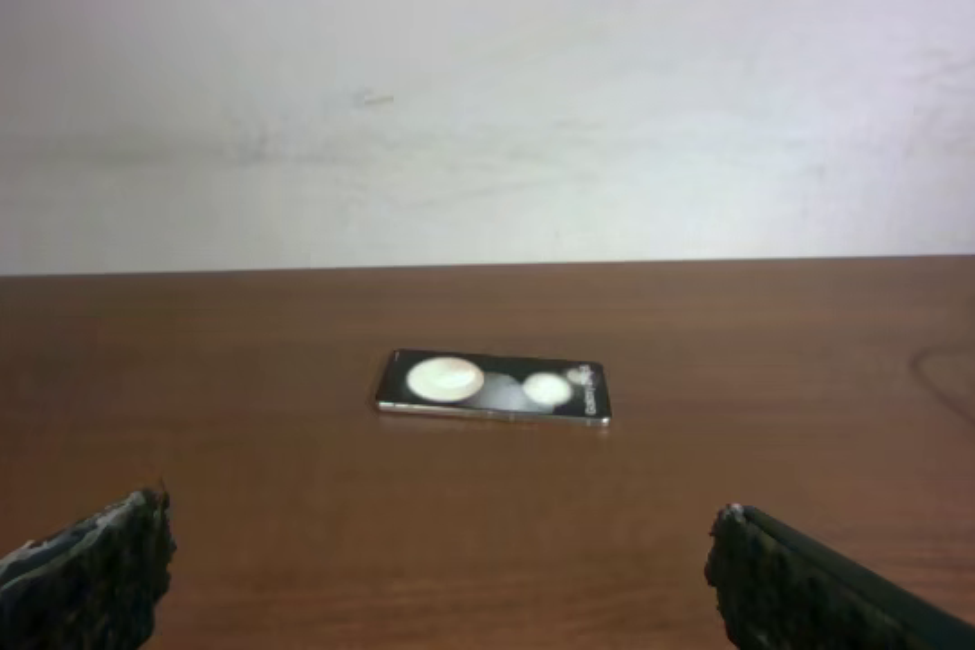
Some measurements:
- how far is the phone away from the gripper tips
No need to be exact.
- 346 mm
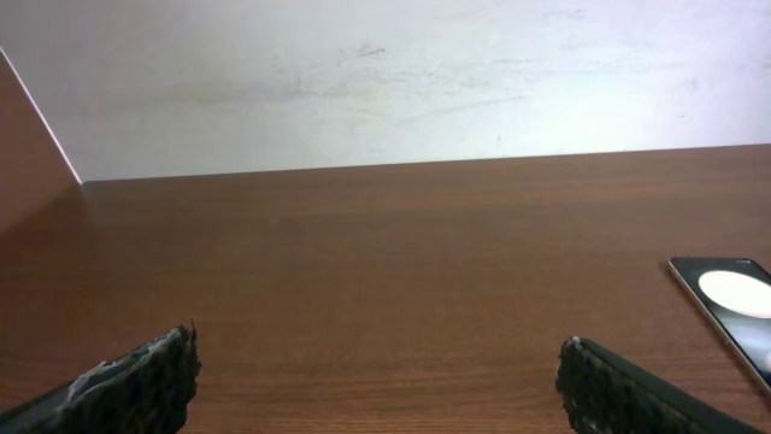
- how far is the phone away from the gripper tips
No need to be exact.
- 383 mm
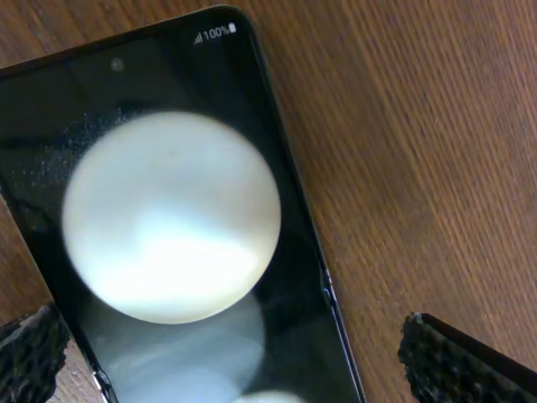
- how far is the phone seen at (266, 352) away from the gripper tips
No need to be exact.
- 30 mm
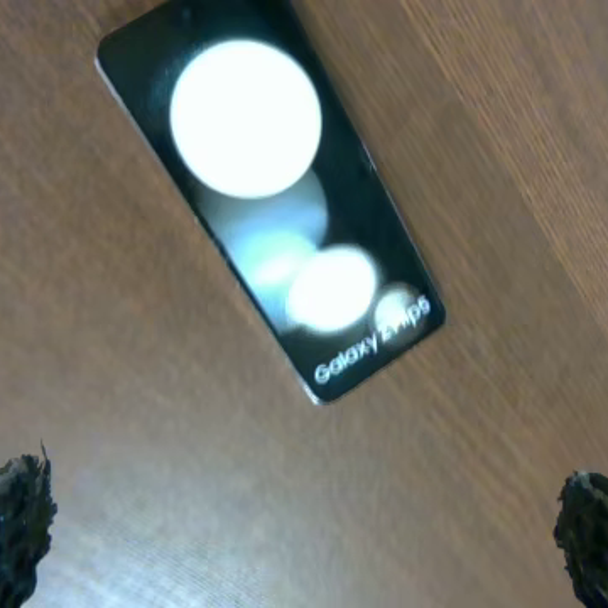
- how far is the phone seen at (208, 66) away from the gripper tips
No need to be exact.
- 172 mm
